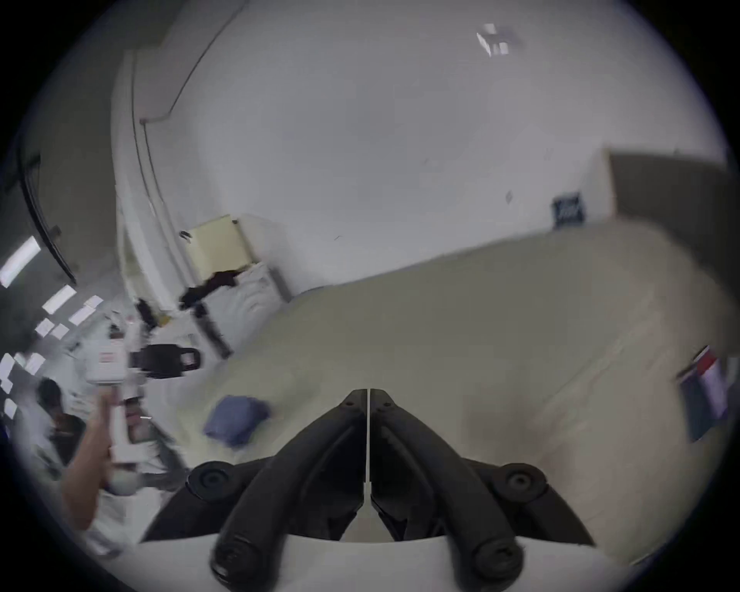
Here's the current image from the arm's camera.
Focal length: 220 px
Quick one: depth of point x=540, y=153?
About 46.8 centimeters from the camera.
